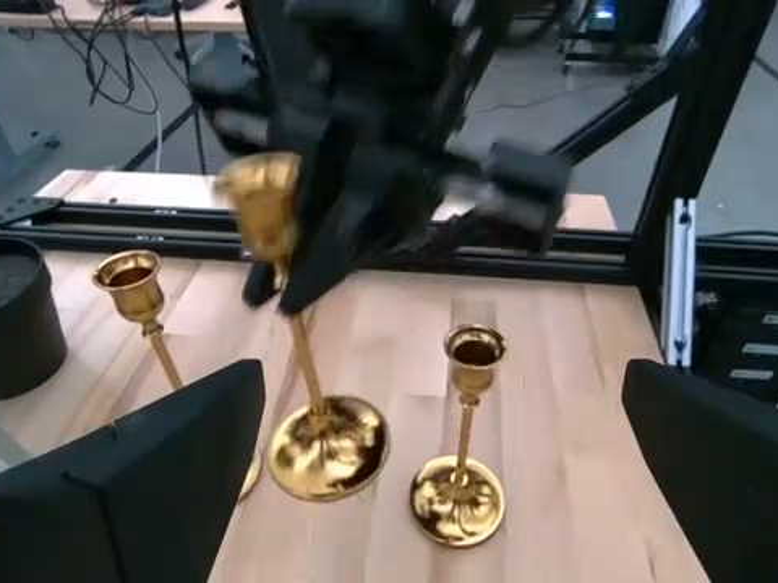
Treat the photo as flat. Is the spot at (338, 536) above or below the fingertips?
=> In the photo, the spot at (338, 536) is below the fingertips.
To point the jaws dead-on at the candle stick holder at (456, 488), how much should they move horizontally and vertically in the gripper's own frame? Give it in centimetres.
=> Go 2.7 cm right and 19.5 cm down.
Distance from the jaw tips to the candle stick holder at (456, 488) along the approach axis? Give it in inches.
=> Something like 7.9 in.
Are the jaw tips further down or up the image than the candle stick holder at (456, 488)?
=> In the image, the jaw tips appear further up.
